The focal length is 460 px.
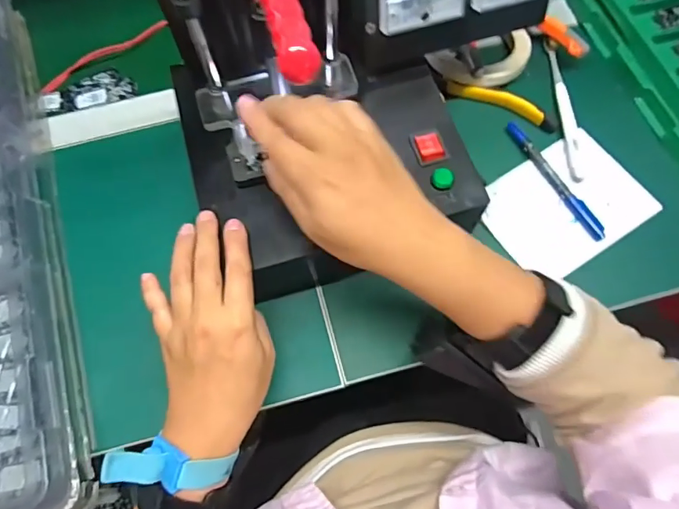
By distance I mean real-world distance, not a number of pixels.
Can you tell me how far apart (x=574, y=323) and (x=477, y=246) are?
77mm

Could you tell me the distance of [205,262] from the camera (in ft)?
1.045

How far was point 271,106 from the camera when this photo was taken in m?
0.281

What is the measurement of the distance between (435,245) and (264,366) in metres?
0.143

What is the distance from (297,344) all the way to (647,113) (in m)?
0.413

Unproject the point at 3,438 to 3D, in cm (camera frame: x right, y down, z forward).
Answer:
(-24.7, 13.5, 33.5)

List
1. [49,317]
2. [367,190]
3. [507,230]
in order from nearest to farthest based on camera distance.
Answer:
[367,190] → [49,317] → [507,230]

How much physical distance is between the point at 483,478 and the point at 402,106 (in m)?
0.297

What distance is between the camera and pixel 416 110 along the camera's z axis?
15.70 inches

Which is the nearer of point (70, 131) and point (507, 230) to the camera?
point (507, 230)

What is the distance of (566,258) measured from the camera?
1.350 feet

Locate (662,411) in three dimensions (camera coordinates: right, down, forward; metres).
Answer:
(0.195, 0.095, 0.285)

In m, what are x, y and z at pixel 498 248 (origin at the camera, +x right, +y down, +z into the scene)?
(0.141, -0.005, 0.415)

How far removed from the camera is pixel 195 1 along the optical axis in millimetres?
260

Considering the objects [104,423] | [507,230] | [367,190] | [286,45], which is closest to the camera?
[286,45]

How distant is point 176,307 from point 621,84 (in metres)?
0.481

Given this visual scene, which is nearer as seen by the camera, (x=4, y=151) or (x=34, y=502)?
(x=34, y=502)

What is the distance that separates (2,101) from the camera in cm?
44.5

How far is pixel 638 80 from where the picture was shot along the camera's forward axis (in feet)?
1.543

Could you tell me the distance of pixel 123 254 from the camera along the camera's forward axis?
0.511 metres

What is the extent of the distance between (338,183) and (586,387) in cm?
20.4

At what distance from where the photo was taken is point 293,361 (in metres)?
0.405

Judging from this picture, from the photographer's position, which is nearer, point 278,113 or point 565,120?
point 278,113
